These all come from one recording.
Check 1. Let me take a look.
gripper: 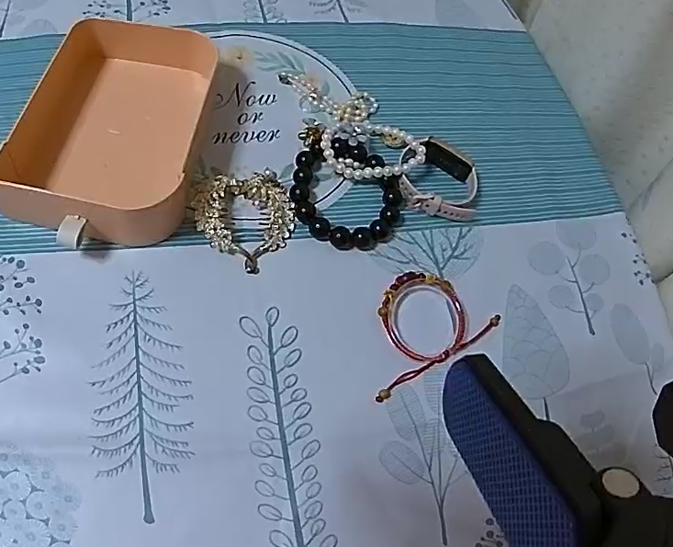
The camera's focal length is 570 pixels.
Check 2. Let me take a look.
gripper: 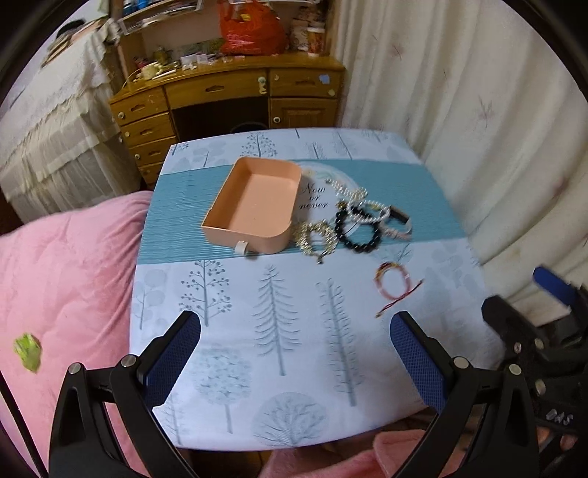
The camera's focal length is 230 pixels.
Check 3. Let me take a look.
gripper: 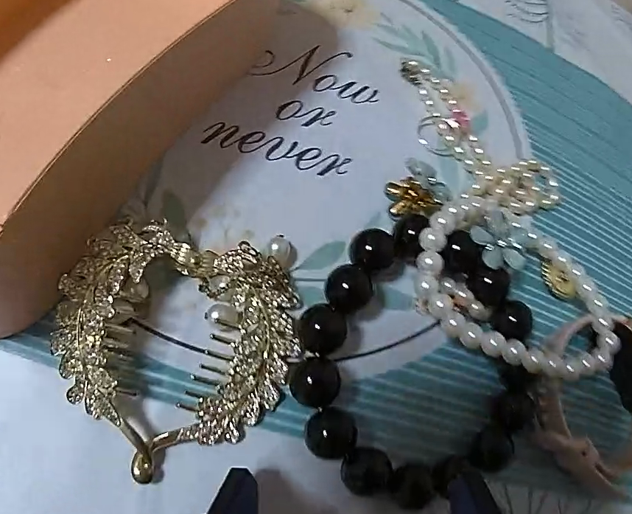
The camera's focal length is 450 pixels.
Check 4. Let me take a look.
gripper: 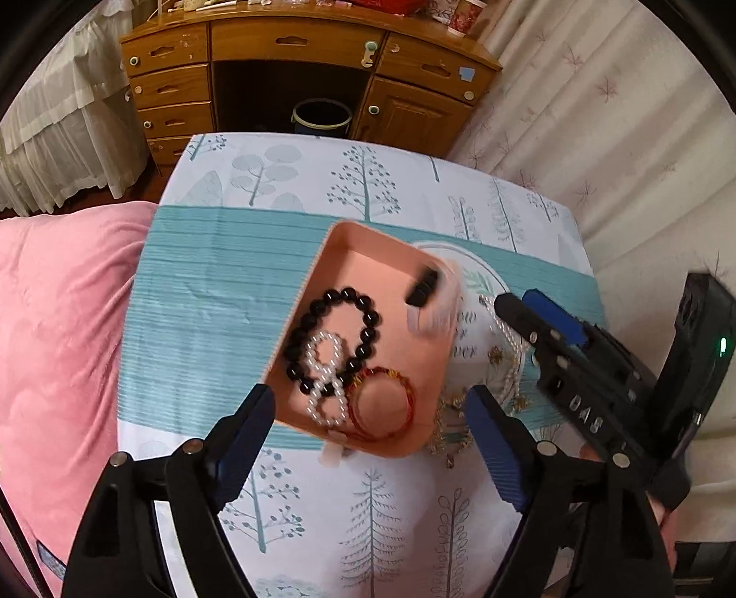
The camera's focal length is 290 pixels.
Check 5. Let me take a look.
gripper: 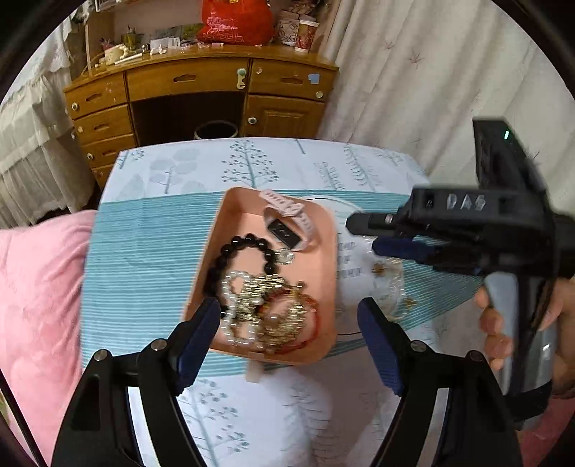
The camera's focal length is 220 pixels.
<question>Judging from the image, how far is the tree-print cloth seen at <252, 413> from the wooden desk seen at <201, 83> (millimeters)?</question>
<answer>approximately 940 mm</answer>
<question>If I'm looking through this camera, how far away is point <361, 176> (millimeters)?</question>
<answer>approximately 376 mm</answer>
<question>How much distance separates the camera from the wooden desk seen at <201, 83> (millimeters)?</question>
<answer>approximately 627 mm</answer>
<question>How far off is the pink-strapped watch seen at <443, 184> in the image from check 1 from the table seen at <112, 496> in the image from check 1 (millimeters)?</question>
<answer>approximately 328 mm</answer>
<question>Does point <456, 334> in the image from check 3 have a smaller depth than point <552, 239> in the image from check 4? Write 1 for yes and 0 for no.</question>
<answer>1</answer>
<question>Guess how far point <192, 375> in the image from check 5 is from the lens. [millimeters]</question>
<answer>approximately 72 mm</answer>
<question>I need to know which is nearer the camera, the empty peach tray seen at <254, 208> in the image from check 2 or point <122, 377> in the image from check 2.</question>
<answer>point <122, 377> in the image from check 2</answer>
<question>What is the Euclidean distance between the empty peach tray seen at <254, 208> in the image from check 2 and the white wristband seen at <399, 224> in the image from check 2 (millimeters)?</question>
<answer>approximately 273 mm</answer>
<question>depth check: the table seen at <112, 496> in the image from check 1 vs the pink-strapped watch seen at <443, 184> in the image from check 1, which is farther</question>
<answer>the pink-strapped watch</answer>
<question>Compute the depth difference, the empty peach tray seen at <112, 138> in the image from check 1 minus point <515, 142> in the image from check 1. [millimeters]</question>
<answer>approximately -84 mm</answer>
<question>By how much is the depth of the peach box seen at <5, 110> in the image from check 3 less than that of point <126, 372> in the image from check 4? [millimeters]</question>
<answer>43 mm</answer>
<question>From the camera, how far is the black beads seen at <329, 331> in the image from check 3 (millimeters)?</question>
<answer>approximately 134 mm</answer>
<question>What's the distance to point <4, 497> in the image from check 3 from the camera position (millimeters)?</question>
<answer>approximately 104 mm</answer>
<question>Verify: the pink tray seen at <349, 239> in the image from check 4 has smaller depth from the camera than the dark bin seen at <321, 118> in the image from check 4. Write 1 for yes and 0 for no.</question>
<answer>1</answer>
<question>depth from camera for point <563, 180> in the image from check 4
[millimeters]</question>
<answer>approximately 498 mm</answer>
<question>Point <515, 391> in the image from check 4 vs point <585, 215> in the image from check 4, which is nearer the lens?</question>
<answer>point <515, 391> in the image from check 4</answer>
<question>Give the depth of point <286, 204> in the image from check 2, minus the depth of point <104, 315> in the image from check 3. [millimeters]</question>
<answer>287 mm</answer>
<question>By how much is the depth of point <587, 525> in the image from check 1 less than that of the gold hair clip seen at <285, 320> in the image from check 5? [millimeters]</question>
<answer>142 mm</answer>
